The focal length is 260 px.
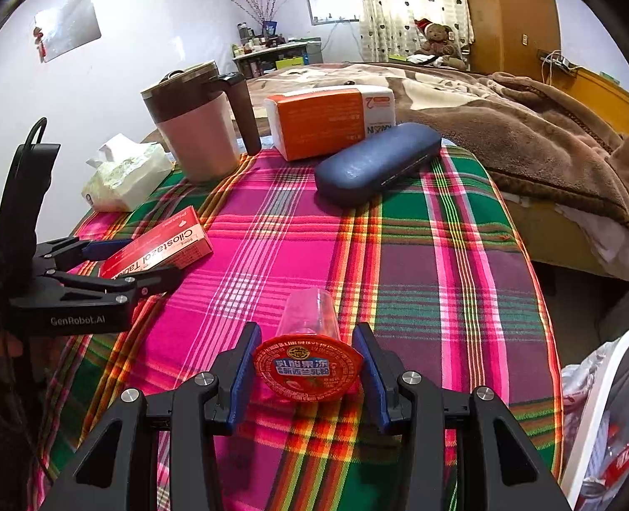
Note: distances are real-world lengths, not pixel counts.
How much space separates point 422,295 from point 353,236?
2.47 inches

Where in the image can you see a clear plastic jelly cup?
(310, 319)

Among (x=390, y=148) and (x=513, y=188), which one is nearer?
(x=390, y=148)

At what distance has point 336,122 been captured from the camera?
9.01 inches

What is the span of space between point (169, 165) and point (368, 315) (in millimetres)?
323

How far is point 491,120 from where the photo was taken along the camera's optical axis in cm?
36.1

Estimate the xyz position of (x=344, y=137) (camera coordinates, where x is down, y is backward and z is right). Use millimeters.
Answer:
(-120, -241, 31)

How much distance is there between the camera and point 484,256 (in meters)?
0.144

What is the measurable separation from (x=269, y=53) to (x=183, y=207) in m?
2.362

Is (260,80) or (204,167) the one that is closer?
(204,167)

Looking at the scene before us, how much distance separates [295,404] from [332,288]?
0.068m

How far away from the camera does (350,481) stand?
0.077m

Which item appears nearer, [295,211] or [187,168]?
[295,211]

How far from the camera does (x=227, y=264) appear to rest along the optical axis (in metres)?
0.173

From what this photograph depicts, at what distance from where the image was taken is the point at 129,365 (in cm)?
12.4

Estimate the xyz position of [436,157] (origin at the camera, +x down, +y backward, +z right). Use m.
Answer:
(-0.101, -0.227, 0.124)

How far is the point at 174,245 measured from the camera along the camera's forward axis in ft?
0.555

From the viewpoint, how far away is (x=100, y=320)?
0.323 feet
